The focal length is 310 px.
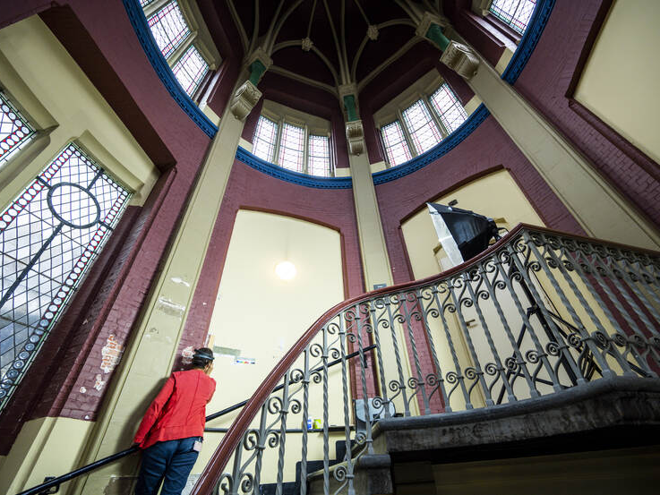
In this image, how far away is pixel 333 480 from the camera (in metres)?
2.36

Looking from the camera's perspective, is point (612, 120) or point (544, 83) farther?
point (544, 83)

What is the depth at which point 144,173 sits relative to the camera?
530cm

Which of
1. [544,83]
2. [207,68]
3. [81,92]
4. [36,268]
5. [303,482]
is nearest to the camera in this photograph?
[303,482]

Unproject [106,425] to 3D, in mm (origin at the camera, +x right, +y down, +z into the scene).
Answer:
(-2348, 1875, 3335)

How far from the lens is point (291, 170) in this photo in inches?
311

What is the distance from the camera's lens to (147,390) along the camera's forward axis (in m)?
3.76

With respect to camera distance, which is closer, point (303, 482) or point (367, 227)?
point (303, 482)

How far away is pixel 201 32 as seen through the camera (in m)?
7.79

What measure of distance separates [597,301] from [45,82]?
615 cm

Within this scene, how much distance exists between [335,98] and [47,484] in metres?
10.8

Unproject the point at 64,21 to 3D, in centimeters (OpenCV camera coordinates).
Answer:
(-331, -284, 399)

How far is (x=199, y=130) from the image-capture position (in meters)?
6.46

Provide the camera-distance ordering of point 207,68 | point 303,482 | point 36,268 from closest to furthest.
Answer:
point 303,482, point 36,268, point 207,68

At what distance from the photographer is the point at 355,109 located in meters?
9.46

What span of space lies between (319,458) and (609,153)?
19.9ft

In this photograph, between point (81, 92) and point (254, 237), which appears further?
point (254, 237)

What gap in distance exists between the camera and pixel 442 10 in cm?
910

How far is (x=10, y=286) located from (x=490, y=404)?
4865mm

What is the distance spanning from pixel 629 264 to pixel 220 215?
5.95 meters

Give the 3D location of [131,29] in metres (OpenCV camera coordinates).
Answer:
(-3.16, -3.49, 5.05)

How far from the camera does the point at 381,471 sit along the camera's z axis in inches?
78.2

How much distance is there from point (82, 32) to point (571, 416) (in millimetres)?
6413
